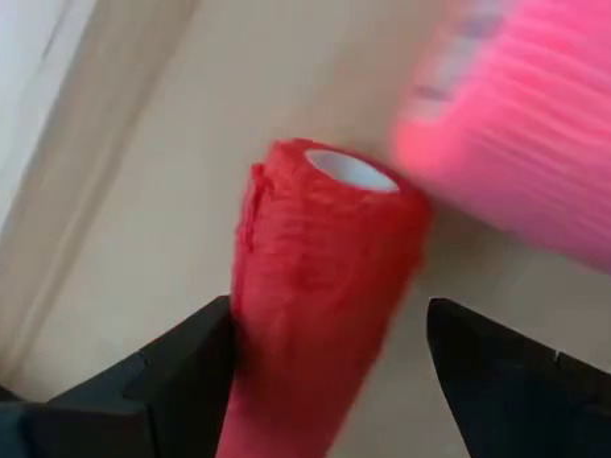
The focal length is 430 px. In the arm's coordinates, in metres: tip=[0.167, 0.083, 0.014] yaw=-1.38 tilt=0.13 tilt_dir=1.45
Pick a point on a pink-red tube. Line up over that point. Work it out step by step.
Pink-red tube: pixel (318, 291)
Spot straight below the gripper: (334, 316)
Error right in the image: about -0.003 m
Error up in the image: about 0.015 m
Image right, in the arm's axes = (cos(yaw), sin(yaw)) = (cos(-1.38), sin(-1.38)) = (0.190, -0.982)
Image up, in the arm's axes = (-sin(yaw), cos(yaw)) = (0.982, 0.190)
Move = error right * image right + error up * image up = -0.003 * (0.190, -0.982) + 0.015 * (0.982, 0.190) = (0.014, 0.006) m
New position = tip + move = (0.167, 0.083) + (0.014, 0.006) = (0.181, 0.089) m
Distance to move = sqrt(0.014^2 + 0.006^2) = 0.015 m
Lined up already (within 0.02 m)? 0.015 < 0.02, so yes
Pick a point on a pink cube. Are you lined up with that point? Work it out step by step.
Pink cube: pixel (583, 132)
Spot straight below the gripper: (334, 316)
Error right in the image: about 0.039 m
Error up in the image: about 0.048 m
Image right, in the arm's axes = (cos(yaw), sin(yaw)) = (cos(-1.38), sin(-1.38)) = (0.190, -0.982)
Image up, in the arm's axes = (-sin(yaw), cos(yaw)) = (0.982, 0.190)
Move = error right * image right + error up * image up = 0.039 * (0.190, -0.982) + 0.048 * (0.982, 0.190) = (0.055, -0.029) m
New position = tip + move = (0.167, 0.083) + (0.055, -0.029) = (0.222, 0.054) m
Distance to move = sqrt(0.055^2 + (-0.029)^2) = 0.062 m
Lined up (within 0.02 m)? 0.062 >= 0.02, so no
